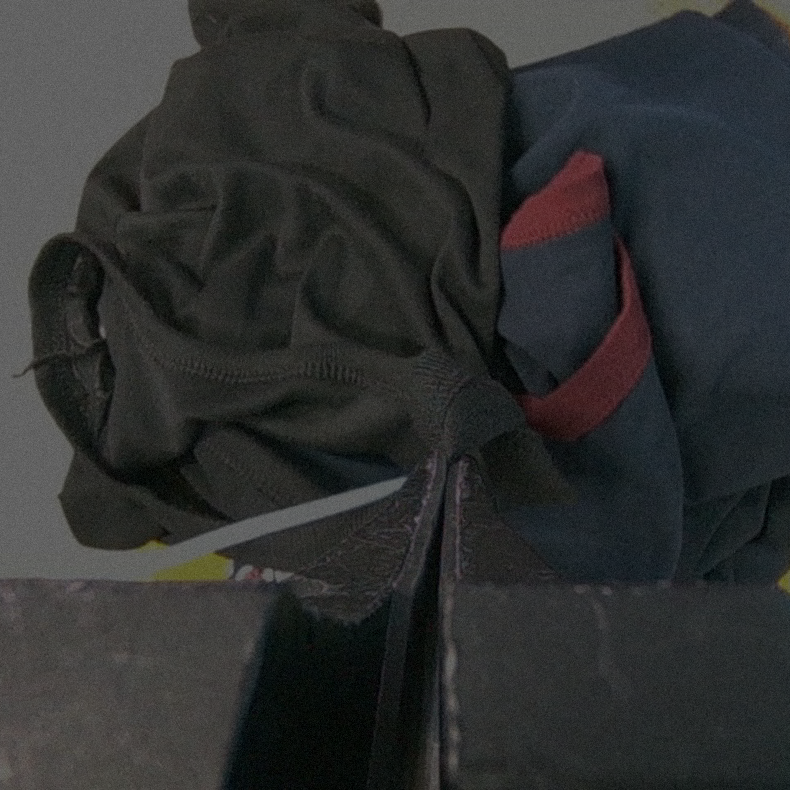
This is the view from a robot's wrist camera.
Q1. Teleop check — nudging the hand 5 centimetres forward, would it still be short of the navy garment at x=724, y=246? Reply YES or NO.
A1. YES.

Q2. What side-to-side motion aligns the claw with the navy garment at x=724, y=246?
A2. Right: 8.9 centimetres.

